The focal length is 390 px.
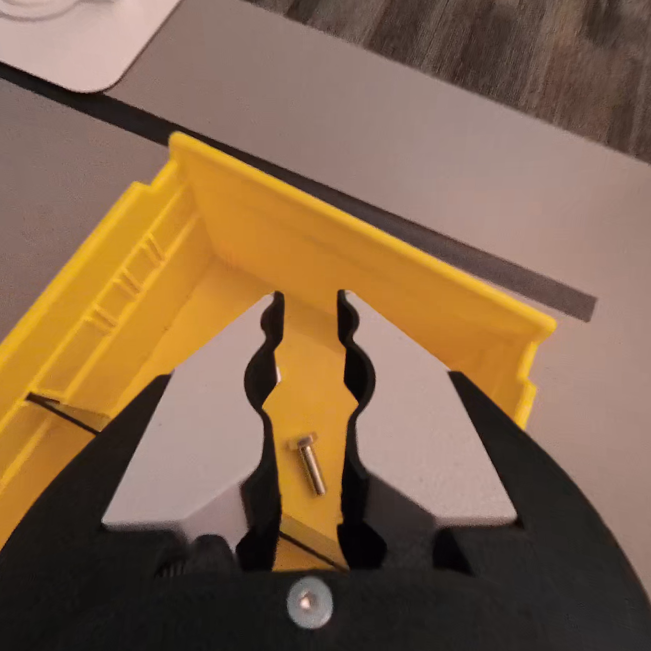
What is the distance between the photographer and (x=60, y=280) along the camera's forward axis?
0.556ft

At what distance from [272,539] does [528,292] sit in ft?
0.848

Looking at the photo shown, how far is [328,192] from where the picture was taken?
320 mm

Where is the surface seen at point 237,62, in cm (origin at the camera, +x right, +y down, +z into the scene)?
(-7.9, -23.5, 35.0)

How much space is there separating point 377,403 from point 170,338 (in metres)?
0.216

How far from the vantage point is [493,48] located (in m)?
1.428

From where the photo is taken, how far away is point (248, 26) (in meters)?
0.365

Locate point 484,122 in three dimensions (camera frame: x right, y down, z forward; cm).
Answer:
(14.3, -18.5, 36.2)

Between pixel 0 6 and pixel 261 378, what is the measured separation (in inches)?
17.43

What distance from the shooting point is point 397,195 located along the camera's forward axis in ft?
1.073

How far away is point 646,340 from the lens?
12.41 inches

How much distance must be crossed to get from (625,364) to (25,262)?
1.472 feet

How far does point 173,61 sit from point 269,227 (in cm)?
23.1

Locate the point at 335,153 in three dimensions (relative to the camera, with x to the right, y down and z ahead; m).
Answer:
(0.007, -0.145, 0.332)

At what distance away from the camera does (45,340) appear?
174mm

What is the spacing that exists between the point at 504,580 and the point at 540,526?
1.2 cm

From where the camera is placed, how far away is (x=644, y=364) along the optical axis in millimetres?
308

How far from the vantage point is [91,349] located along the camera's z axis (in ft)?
0.676
